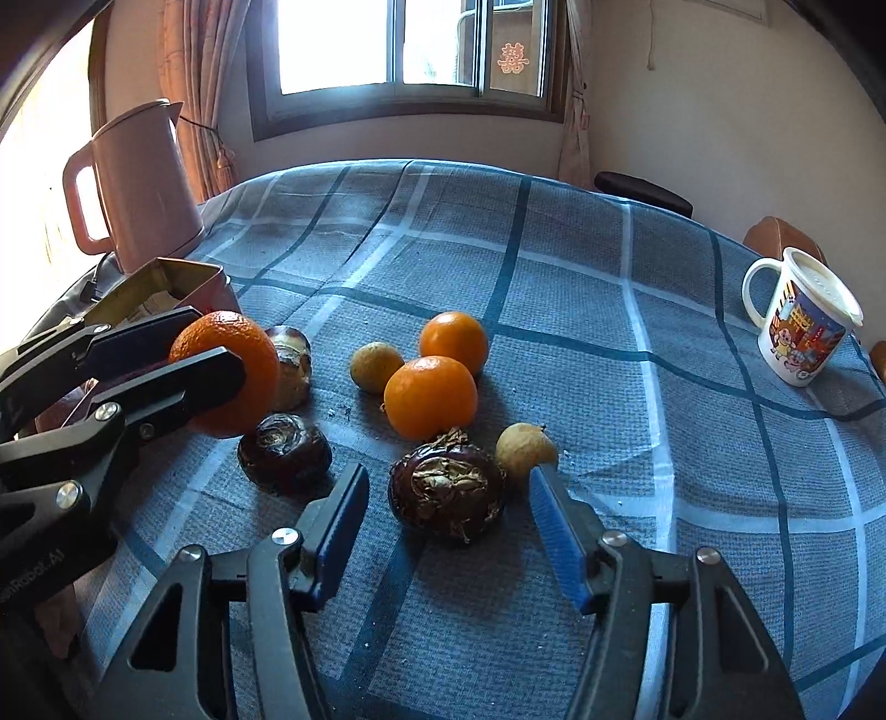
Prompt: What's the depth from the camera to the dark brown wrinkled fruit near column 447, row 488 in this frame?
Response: around 4.3 inches

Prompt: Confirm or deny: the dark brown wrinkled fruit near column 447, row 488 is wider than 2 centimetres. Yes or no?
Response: yes

